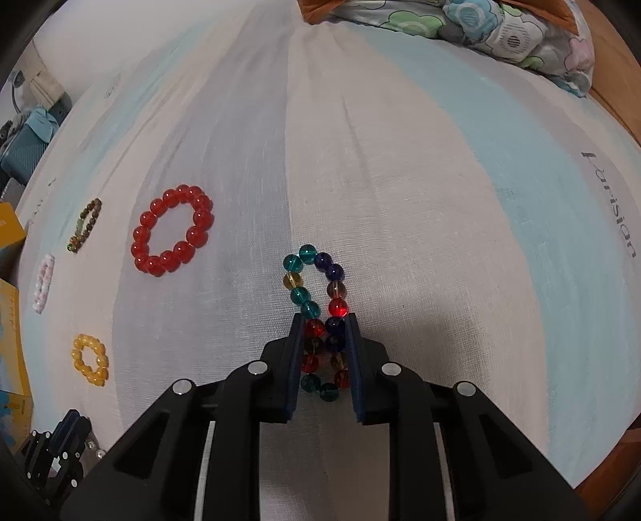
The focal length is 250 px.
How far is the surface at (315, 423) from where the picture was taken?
approximately 10.3 cm
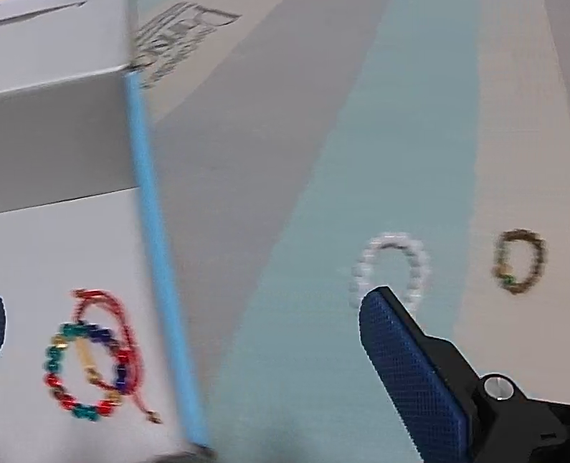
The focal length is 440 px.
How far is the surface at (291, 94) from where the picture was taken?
approximately 44.0 cm
